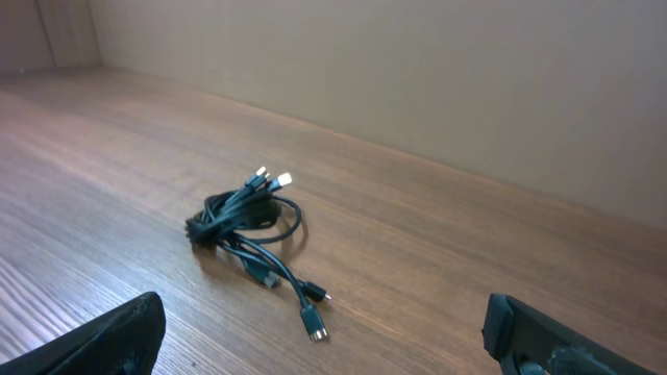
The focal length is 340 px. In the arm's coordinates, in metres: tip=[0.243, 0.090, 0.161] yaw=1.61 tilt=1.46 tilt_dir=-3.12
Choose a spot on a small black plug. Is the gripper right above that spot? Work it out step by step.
Small black plug: pixel (311, 318)
Spot straight below the gripper: below the image
Error right in the image ~ 0.004 m
Error up in the image ~ 0.124 m
Image right, in the arm's axes = (cos(yaw), sin(yaw)) = (cos(1.61), sin(1.61)) = (-0.039, 0.999)
Image up, in the arm's axes = (-sin(yaw), cos(yaw)) = (-0.999, -0.039)
Move = error right * image right + error up * image up = 0.004 * (-0.039, 0.999) + 0.124 * (-0.999, -0.039) = (-0.124, -0.001) m
Target = tip + move = (0.243, 0.090) + (-0.124, -0.001) = (0.119, 0.089) m
Length of the move = sqrt((-0.124)**2 + (-0.001)**2) = 0.124 m
Lined up (within 0.02 m)? 0.124 >= 0.02, so no
